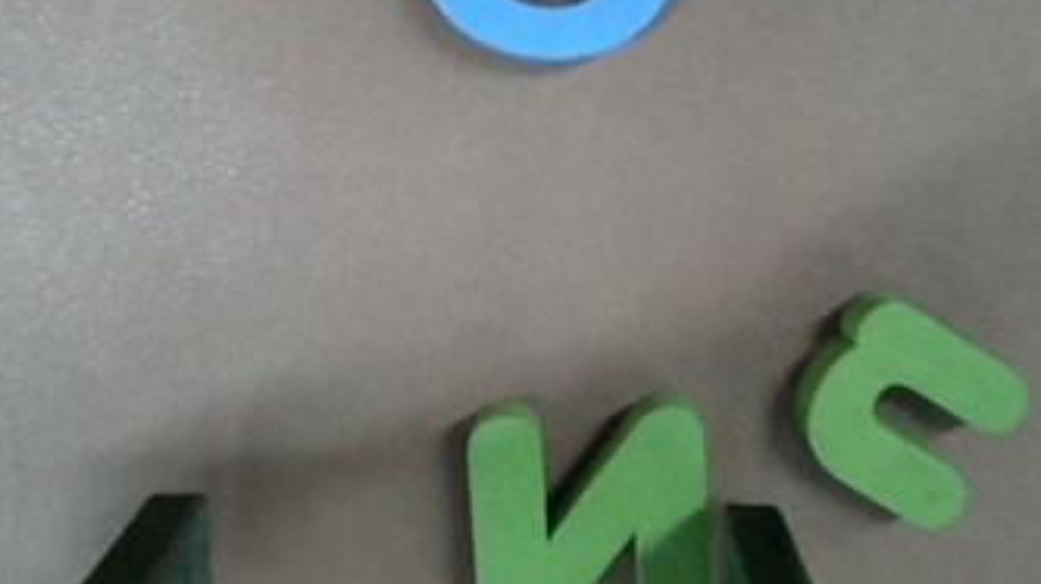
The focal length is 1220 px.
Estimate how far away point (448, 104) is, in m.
0.155
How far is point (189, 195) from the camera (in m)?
0.155
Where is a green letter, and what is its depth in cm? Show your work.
Pixel: (642, 491)
Opposite edges: (473, 531), (704, 521)
Size in the image = sqrt((704 - 473)^2 + (531 - 521)^2) = 231 px
True size ≈ 2.9 cm
Distance from the camera = focal length * true size / size in the image = 1220 * 2.9 / 231 = 15.3 cm
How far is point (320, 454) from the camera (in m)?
0.159
